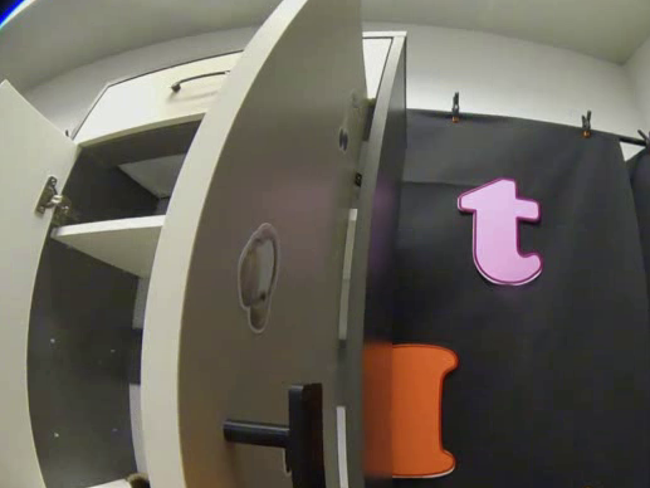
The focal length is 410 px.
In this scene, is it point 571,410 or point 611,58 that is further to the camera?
point 611,58

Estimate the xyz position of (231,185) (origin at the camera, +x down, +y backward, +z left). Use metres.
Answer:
(-0.027, -0.161, 0.039)

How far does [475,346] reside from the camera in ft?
2.31

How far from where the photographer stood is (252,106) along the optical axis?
0.17m

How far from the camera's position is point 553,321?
0.69m

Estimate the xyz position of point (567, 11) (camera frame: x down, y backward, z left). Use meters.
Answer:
(-1.458, -1.498, -1.041)

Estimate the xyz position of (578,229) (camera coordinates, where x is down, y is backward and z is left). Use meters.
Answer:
(-0.054, -0.760, -0.550)

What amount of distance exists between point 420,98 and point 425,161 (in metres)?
0.89

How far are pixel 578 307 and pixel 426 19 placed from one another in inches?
77.53

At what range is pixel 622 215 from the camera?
74.6 centimetres

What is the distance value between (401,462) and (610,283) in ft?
2.01

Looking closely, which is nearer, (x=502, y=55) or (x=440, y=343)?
(x=440, y=343)

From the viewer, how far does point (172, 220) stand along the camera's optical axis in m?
0.14

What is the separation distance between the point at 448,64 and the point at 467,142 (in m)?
1.08

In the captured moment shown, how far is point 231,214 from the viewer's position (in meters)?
0.16

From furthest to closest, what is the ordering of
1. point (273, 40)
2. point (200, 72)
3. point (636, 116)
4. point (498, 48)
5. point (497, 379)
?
point (498, 48) → point (636, 116) → point (497, 379) → point (200, 72) → point (273, 40)

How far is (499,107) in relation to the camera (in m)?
1.54

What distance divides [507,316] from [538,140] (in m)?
0.55

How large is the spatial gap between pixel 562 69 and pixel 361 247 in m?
1.96

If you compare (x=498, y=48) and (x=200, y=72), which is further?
(x=498, y=48)

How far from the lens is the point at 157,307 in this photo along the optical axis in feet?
0.41

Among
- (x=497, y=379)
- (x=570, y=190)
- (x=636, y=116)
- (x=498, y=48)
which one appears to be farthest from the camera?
(x=498, y=48)

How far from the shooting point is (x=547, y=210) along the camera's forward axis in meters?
0.80
